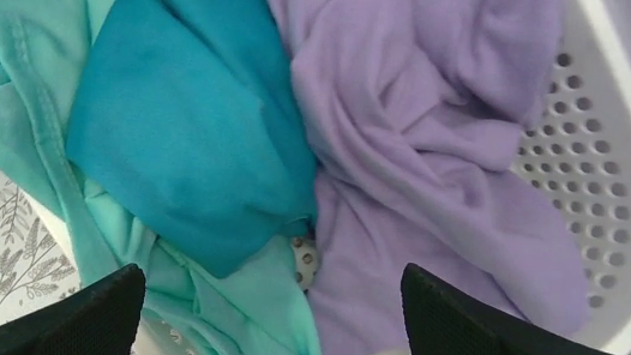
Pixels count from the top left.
Prompt: The teal t-shirt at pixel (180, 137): how far in front of the fingers, along the direction the hand points? Use m.
Response: 0.059 metres

Prompt: I need to center on the teal t-shirt. Shift left or right?
Response: Left

